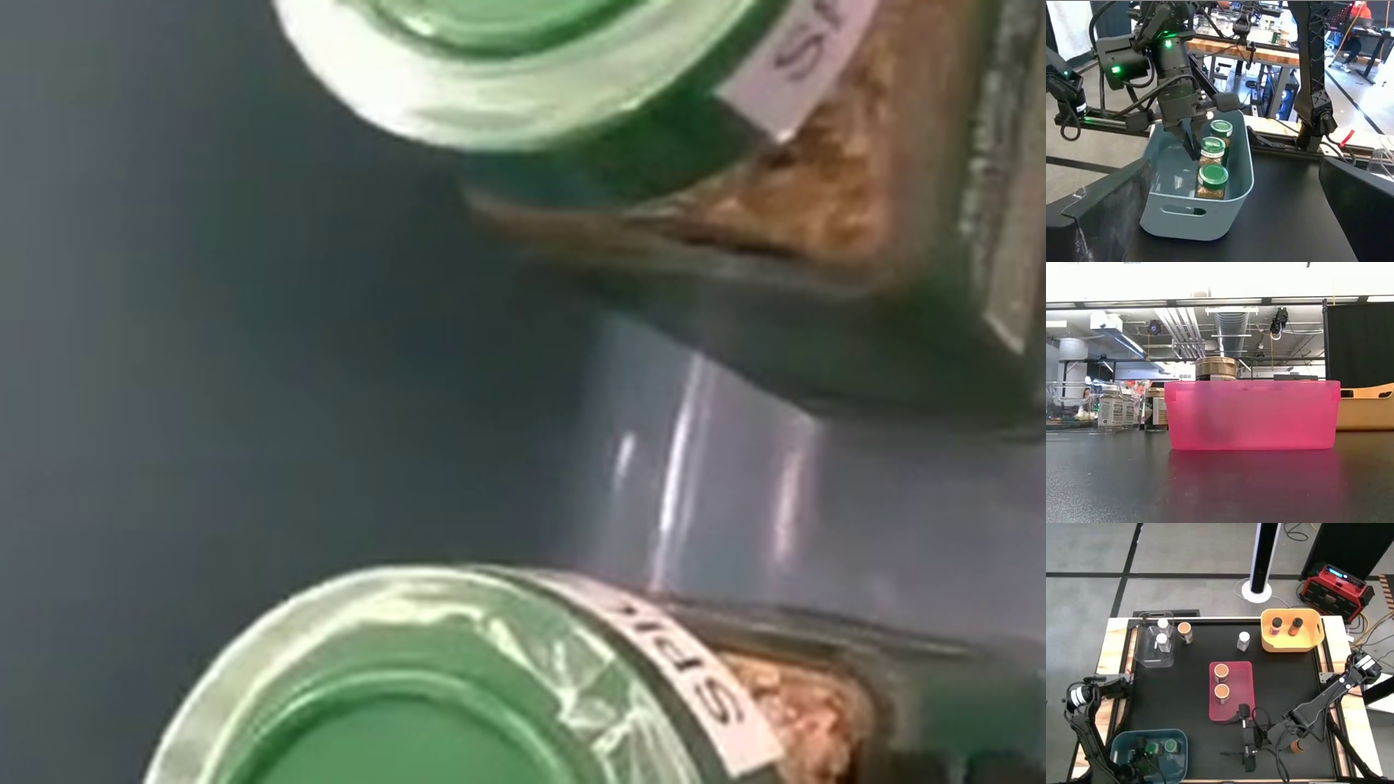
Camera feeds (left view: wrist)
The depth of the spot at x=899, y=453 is 186 millimetres.
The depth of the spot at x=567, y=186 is 102 millimetres.
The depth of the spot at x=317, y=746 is 96 millimetres.
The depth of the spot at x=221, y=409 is 154 millimetres.
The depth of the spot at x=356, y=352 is 168 millimetres.
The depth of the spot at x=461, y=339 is 181 millimetres.
